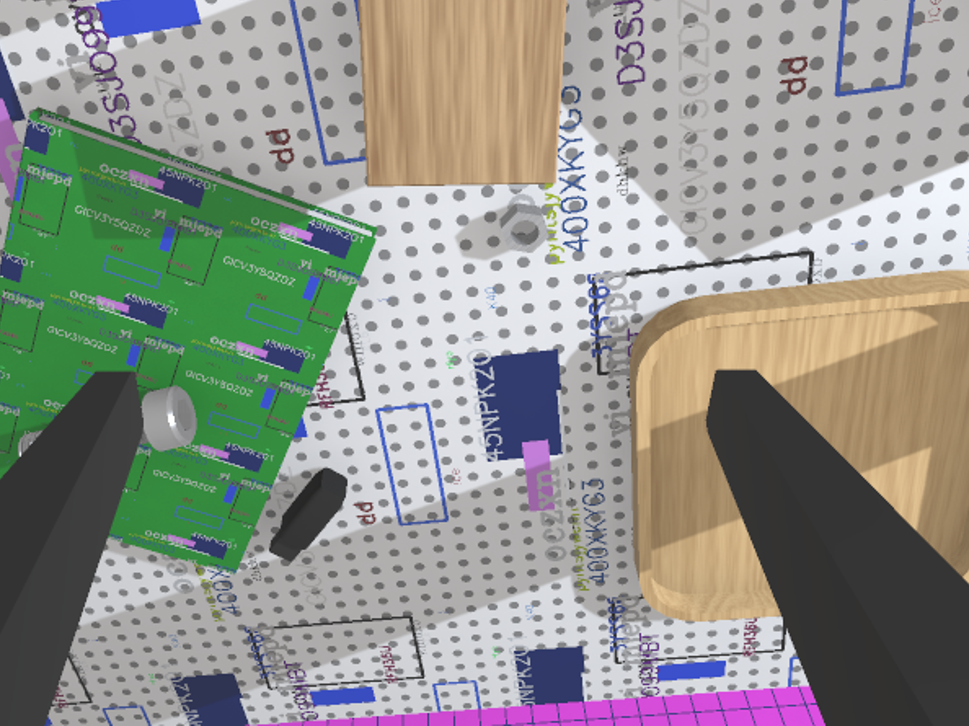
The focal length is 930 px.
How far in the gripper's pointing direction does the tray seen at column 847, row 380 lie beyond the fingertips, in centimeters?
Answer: Estimated 19.6 centimeters.
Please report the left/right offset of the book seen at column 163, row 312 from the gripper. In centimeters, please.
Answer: My estimate is 9.8 centimeters to the left.
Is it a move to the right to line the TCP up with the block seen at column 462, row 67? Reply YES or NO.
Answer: YES
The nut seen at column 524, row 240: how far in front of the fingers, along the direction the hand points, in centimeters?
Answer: It's 19.8 centimeters.
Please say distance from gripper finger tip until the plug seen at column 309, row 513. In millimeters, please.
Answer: Estimated at 281 millimeters.
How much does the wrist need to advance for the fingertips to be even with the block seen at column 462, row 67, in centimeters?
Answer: Close to 14.4 centimeters.
